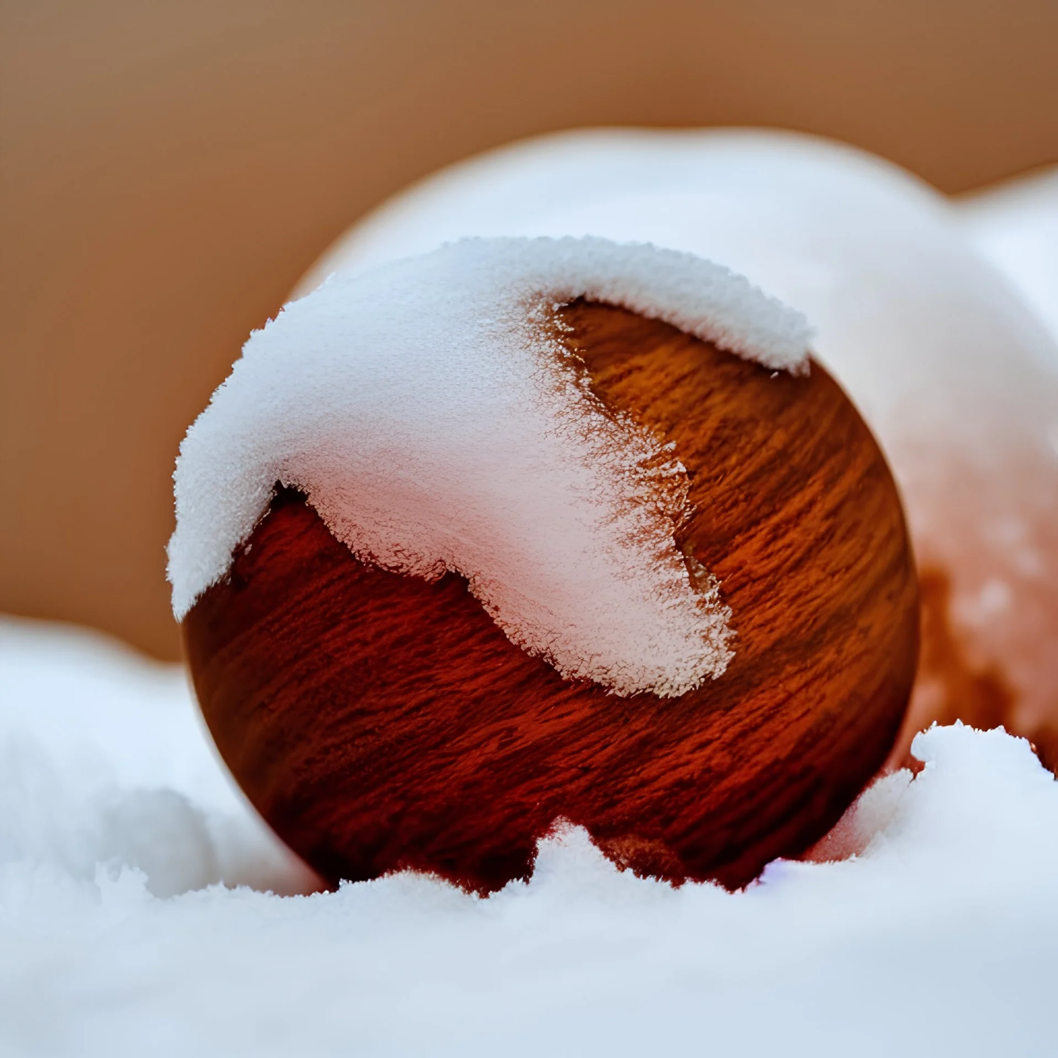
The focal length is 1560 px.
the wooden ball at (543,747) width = 67 millimetres.
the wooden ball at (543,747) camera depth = 145 millimetres.
